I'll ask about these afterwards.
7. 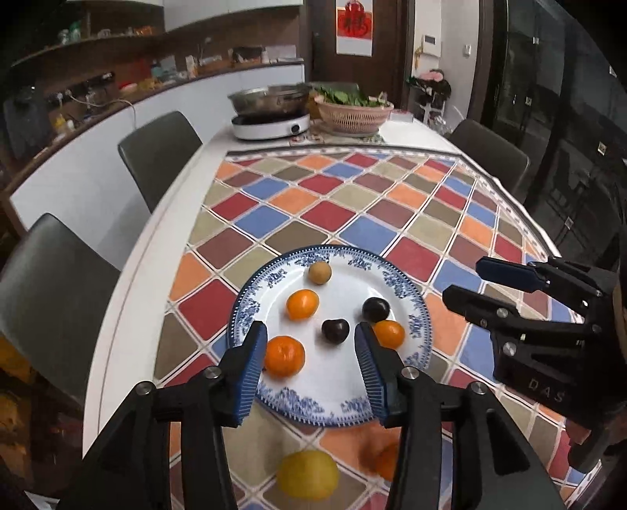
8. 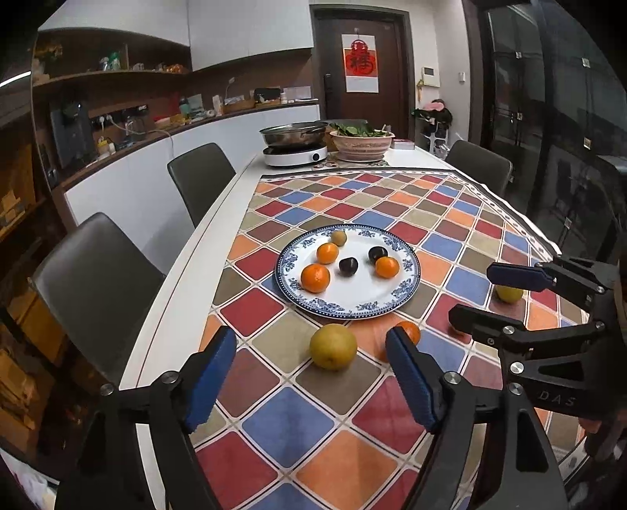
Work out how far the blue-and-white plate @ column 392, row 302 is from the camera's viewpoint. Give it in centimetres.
Around 29.2 centimetres.
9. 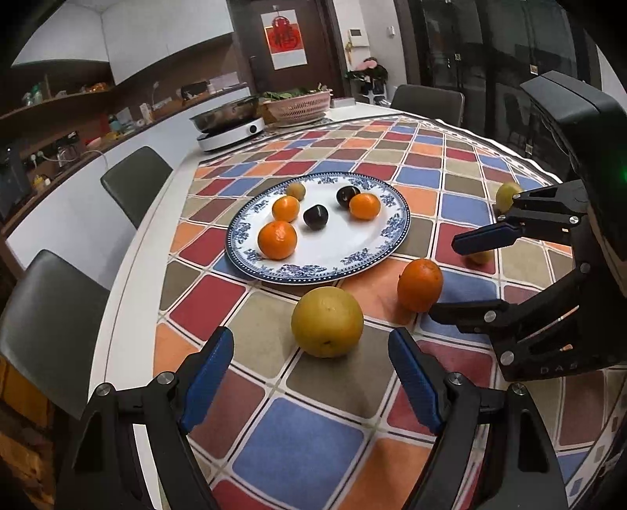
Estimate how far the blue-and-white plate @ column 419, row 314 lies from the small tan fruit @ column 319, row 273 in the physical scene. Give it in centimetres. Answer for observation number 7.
Best guess: 12.5 centimetres.
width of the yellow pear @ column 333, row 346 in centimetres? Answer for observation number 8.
Something like 4.8 centimetres.
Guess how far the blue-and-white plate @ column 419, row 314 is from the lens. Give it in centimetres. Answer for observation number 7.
About 24.8 centimetres from the camera.
